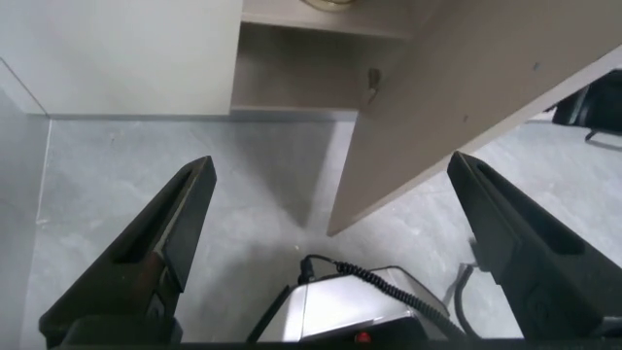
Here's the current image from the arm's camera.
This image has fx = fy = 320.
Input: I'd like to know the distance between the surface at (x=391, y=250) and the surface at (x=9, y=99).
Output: About 93.5 centimetres.
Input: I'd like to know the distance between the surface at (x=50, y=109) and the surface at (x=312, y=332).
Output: About 69.5 centimetres.
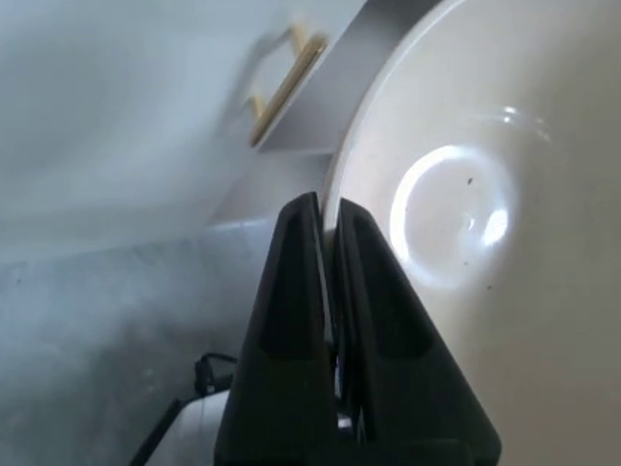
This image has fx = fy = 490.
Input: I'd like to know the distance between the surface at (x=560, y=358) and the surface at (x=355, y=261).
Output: About 10.3 centimetres.
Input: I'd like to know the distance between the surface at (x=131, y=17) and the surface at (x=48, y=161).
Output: About 19.9 centimetres.
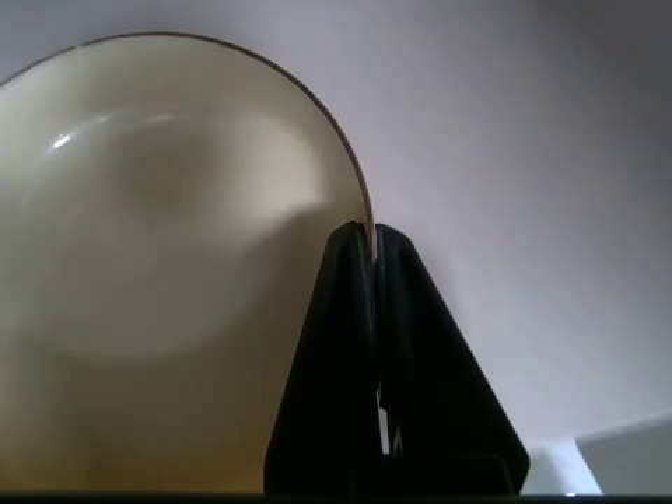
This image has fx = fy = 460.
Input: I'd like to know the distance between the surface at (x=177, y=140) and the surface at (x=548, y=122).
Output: About 12.6 centimetres.
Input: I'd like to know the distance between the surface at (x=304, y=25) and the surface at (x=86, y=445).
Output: About 16.6 centimetres.
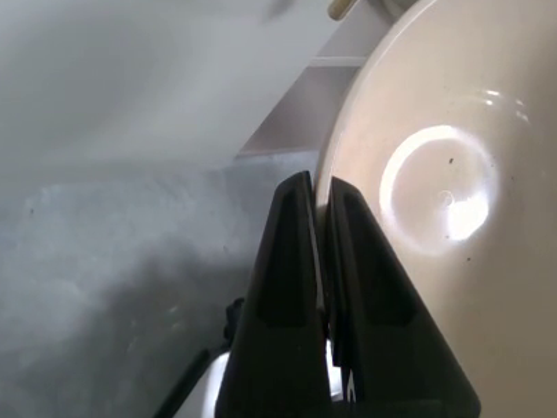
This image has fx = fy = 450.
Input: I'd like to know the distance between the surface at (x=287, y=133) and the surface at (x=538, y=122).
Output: About 55.3 centimetres.
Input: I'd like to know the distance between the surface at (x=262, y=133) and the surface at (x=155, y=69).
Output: About 35.7 centimetres.
